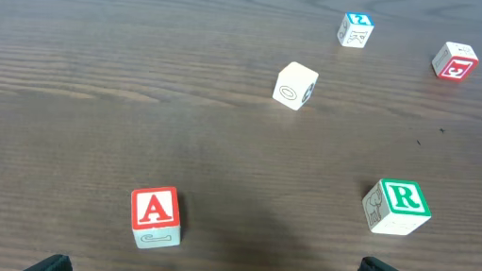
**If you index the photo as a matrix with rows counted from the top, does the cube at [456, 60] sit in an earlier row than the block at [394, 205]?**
yes

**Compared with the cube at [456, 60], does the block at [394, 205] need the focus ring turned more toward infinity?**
no

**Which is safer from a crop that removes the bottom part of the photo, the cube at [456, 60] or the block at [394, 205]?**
the cube

